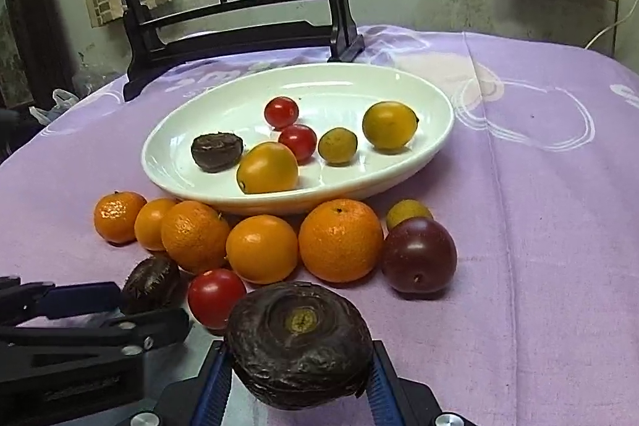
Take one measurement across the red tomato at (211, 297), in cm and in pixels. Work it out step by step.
Physical span ≈ 2.9 cm
Endpoints: (197, 320), (229, 271)
Apparent span = sqrt((229 - 197)^2 + (320 - 271)^2) = 59 px
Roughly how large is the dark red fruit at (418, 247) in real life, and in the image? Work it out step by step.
Physical span ≈ 3.8 cm
Endpoints: (418, 217), (418, 293)
Apparent span = 293 - 217 = 76 px
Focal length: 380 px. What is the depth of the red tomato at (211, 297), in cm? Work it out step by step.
Depth = focal length * physical span / apparent span = 380 * 2.9 / 59 = 18.7 cm
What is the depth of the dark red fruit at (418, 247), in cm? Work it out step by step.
Depth = focal length * physical span / apparent span = 380 * 3.8 / 76 = 19.0 cm
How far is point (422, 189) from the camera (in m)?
0.249
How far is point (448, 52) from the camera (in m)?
0.413
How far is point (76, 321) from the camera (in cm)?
20.9
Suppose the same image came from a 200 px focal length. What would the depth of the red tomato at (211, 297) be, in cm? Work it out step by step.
Depth = focal length * physical span / apparent span = 200 * 2.9 / 59 = 9.8 cm
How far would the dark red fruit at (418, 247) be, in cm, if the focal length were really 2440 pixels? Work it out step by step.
Depth = focal length * physical span / apparent span = 2440 * 3.8 / 76 = 122.0 cm
